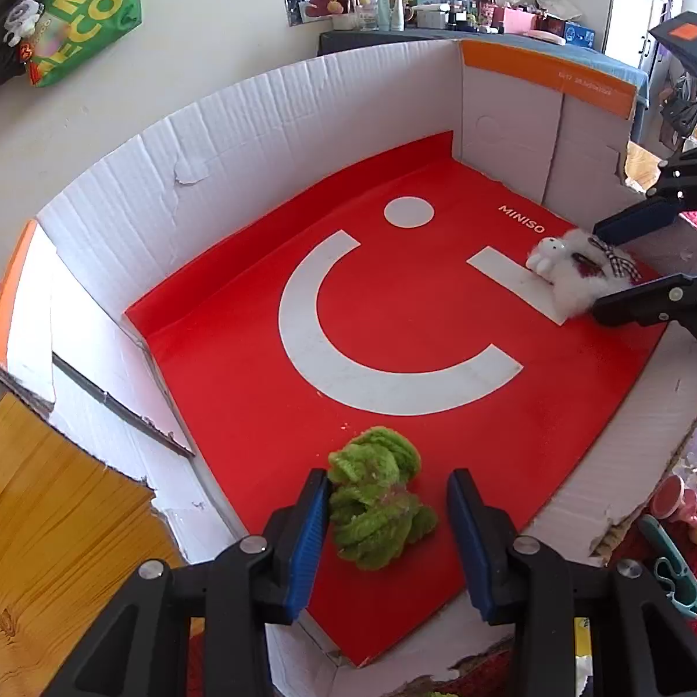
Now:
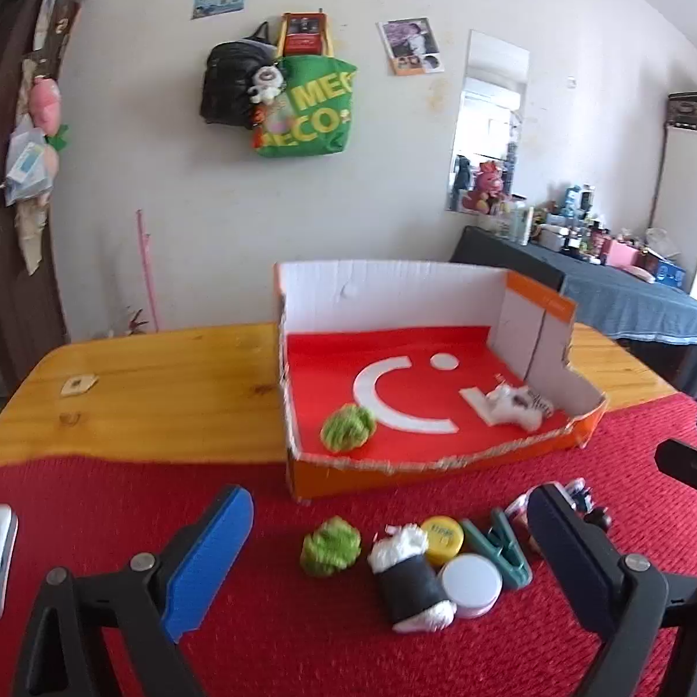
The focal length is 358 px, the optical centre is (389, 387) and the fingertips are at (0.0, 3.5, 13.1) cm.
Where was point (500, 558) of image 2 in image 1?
[675, 604]
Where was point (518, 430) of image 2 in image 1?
[603, 319]
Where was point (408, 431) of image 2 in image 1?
[447, 410]
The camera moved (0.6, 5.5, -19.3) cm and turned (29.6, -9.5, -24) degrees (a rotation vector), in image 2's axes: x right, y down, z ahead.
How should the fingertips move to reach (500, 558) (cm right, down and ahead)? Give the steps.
In image 1: (675, 604)
Lens distortion: too large to triangulate
Depth by eye ~ 20.0 cm
Right of the camera ~ 7.0 cm
Down from the camera ~ 10.8 cm
Offset = (right, down, depth) - fingertips = (7.0, 10.8, 20.0) - (0.0, 3.5, 13.1) = (7.0, 7.3, 6.9) cm
If I closed now, would that point be between the fingertips? no
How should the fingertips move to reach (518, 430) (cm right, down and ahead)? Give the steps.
In image 1: (603, 319)
Lens distortion: large, but it mostly cancels out here
With the camera's turn undone = (603, 319) rotated by (-29.6, 9.5, 24) degrees = (693, 645)
Disparity in y = 645 - 430 = 215 px
Pixels from centre = 645 - 387 = 258 px
Depth = (focal length * move down - pixels from centre * move ahead) / disparity = (358 * 5.5 - 258 * (-19.3)) / 215 = (1969 - (-4979.4)) / 215 = 6948.4 / 215 = 32.3 cm
Right of the camera ~ 12.3 cm
Down from the camera ~ 4.1 cm
Offset = (right, down, depth) - fingertips = (12.3, 4.1, 32.3) - (0.0, 3.5, 13.1) = (12.3, 0.6, 19.2) cm
If I closed now, would that point be between the fingertips? no
